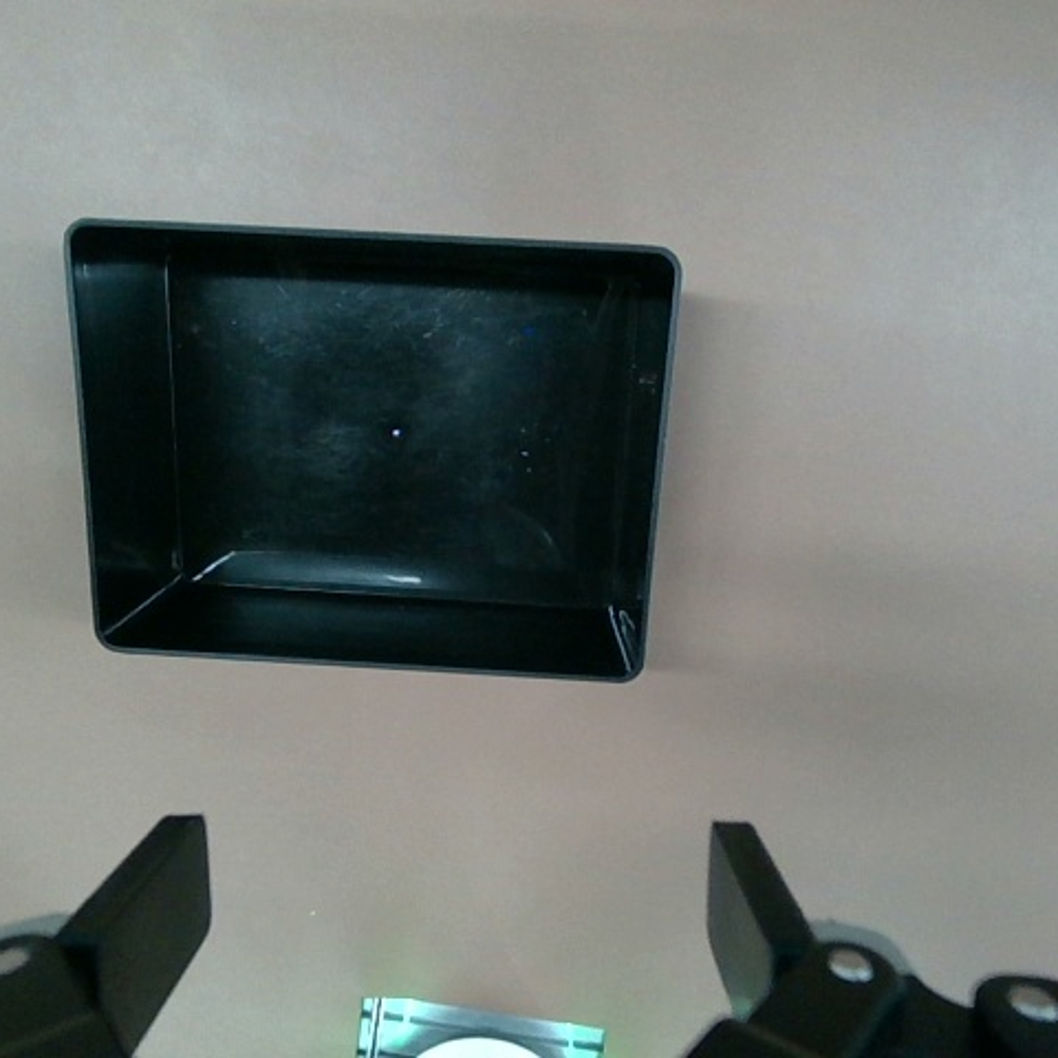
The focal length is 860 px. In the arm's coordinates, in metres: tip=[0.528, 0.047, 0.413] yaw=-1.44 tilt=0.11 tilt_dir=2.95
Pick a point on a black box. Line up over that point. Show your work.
Black box: at (375, 633)
Where the gripper would land: (522, 484)
Gap right in the image ~ -0.092 m
Gap up in the image ~ -0.084 m
Image right, in the arm's axes = (cos(yaw), sin(yaw)) = (cos(-1.44), sin(-1.44)) = (0.130, -0.991)
Image up, in the arm's axes = (-sin(yaw), cos(yaw)) = (0.991, 0.130)
Move = gap right * image right + gap up * image up = -0.092 * (0.130, -0.991) + (-0.084) * (0.991, 0.130) = (-0.095, 0.080) m
New position = tip + move = (0.528, 0.047) + (-0.095, 0.080) = (0.433, 0.127) m
Distance to move = sqrt((-0.095)**2 + 0.080**2) = 0.124 m
Already lined up (within 0.02 m)? 0.124 >= 0.02, so no
